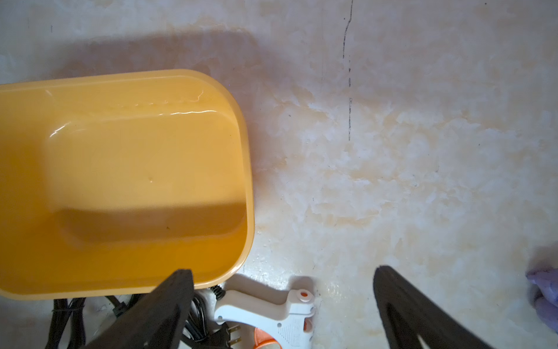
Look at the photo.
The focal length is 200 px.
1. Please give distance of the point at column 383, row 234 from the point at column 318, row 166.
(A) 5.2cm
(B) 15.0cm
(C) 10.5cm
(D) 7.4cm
C
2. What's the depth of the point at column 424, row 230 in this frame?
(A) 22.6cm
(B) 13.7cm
A
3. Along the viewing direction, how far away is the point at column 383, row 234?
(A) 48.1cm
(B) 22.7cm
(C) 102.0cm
B
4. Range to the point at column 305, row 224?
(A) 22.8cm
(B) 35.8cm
A
